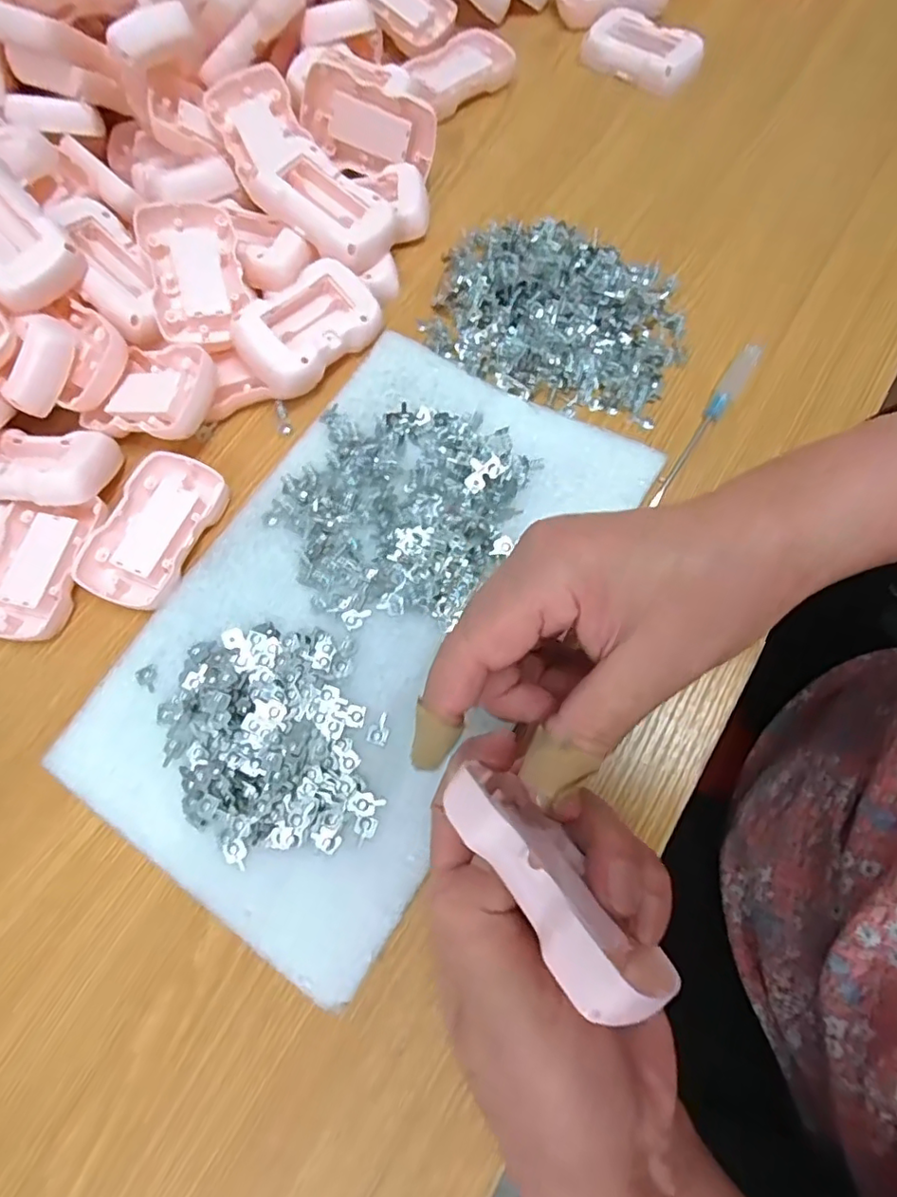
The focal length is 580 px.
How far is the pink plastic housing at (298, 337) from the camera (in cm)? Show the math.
Edges: (249, 370), (363, 283)
Physical size ≈ 8.6 cm
Size in pixels = √((363 − 249)² + (370 − 283)²) = 143 px
Distance = focal length × physical size ÷ size in pixels = 580 × 8.6 ÷ 143 = 34.9 cm
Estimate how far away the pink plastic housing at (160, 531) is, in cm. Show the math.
Edges: (199, 461), (106, 601)
Physical size ≈ 9.3 cm
Size in pixels = √((199 − 106)² + (601 − 461)²) = 168 px
Distance = focal length × physical size ÷ size in pixels = 580 × 9.3 ÷ 168 = 32.1 cm
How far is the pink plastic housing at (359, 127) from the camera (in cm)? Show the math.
Edges: (302, 97), (433, 156)
Physical size ≈ 9.6 cm
Size in pixels = √((433 − 302)² + (156 − 97)²) = 144 px
Distance = focal length × physical size ÷ size in pixels = 580 × 9.6 ÷ 144 = 38.7 cm
